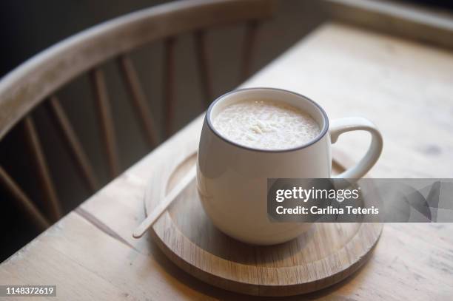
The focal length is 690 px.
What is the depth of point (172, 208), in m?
0.53
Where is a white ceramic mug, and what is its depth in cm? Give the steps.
Position in the image: (254, 166)
Endpoints: (201, 202), (366, 119)
Apparent size = sqrt((366 - 201)^2 + (202 - 119)^2) = 185 px
Actual size ≈ 12.5 cm
Distance = focal length * actual size / apparent size = 690 * 12.5 / 185 = 46.6 cm
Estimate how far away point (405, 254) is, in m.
0.52
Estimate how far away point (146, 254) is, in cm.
50.4
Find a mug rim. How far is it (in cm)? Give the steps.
Position in the image: (262, 150)
Endpoints: (204, 116), (327, 126)
Apparent size = sqrt((327 - 204)^2 + (126 - 116)^2) = 123 px
Actual size ≈ 8.3 cm
Distance = focal length * actual size / apparent size = 690 * 8.3 / 123 = 46.6 cm
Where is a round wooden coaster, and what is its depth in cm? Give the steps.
Position in the image: (245, 259)
Endpoints: (145, 208), (354, 270)
Apparent size = sqrt((354 - 145)^2 + (270 - 208)^2) = 218 px
Actual size ≈ 15.6 cm
Distance = focal length * actual size / apparent size = 690 * 15.6 / 218 = 49.4 cm
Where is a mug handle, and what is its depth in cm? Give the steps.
Position in the image: (371, 150)
Endpoints: (350, 117), (366, 173)
Apparent size = sqrt((366 - 350)^2 + (173 - 117)^2) = 58 px
Actual size ≈ 4.1 cm
Distance = focal length * actual size / apparent size = 690 * 4.1 / 58 = 48.8 cm
